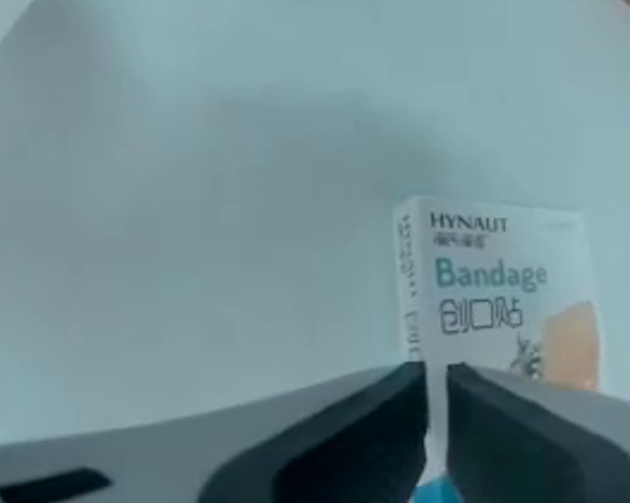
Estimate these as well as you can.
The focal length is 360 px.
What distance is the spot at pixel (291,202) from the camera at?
15 cm.
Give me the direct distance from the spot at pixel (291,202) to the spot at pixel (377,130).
6 cm.
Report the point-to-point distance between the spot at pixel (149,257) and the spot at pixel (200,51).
10 cm.
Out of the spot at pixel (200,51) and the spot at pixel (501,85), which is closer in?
The spot at pixel (200,51).
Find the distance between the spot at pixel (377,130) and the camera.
16 cm.
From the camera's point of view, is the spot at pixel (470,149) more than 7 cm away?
Yes.
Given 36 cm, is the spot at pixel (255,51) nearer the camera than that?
Yes.
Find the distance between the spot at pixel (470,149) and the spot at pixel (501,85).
7 cm.
